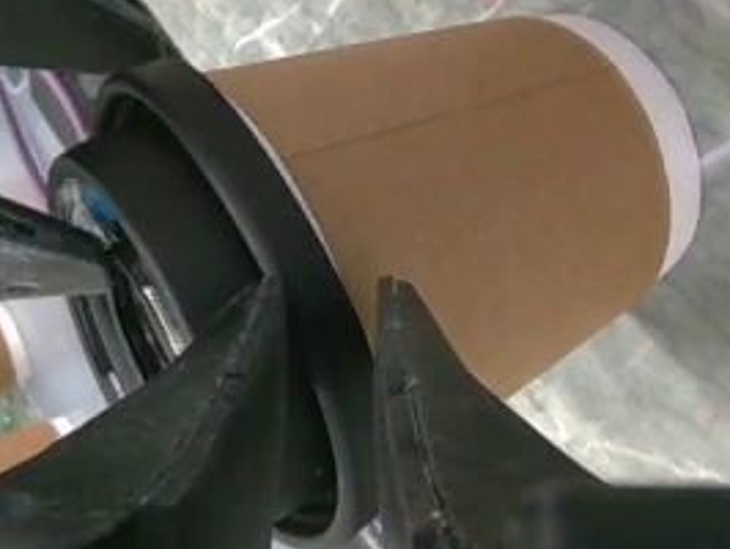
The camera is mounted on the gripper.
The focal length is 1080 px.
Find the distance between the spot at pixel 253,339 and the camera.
It's about 11.7 cm away.

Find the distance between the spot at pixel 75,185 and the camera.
It's about 17.4 cm away.

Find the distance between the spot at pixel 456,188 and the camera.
It's about 17.1 cm away.

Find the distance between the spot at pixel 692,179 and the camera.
It's about 20.8 cm away.

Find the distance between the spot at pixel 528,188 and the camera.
It's about 17.9 cm away.

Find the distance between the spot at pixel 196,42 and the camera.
It's about 37.6 cm away.

